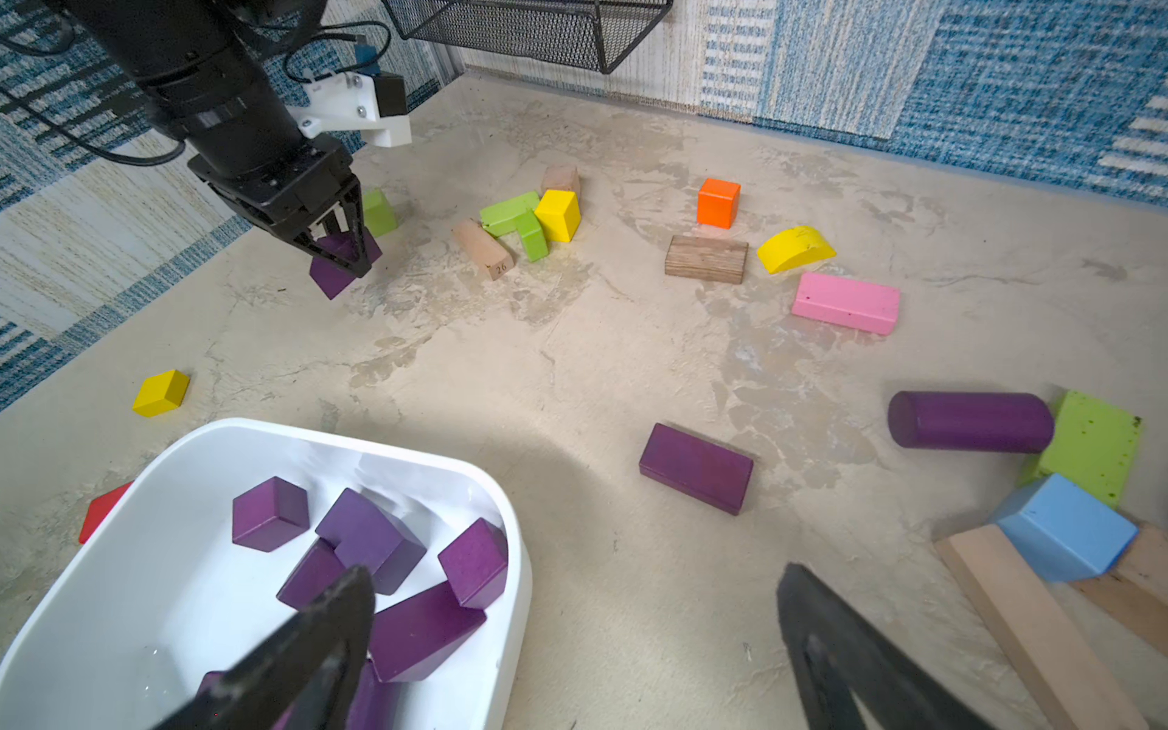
[request] Sweeping the loose purple bar seen at (x=695, y=468) closer to the purple cylinder seen at (x=971, y=419): fingers go on which side of the loose purple bar seen at (x=695, y=468), left or right, in the camera view?
[reply] left
[request] Suppose an object were set at the exact midpoint of the purple cylinder seen at (x=971, y=419) and the loose purple bar seen at (x=695, y=468). Would it show up right of the purple cylinder seen at (x=971, y=419) in the image?
[reply] no
[request] If a printer prints this photo starting from its top edge, which of the loose purple bar seen at (x=695, y=468) or the dark purple brick seen at (x=334, y=270) gets printed first?
[reply] the dark purple brick
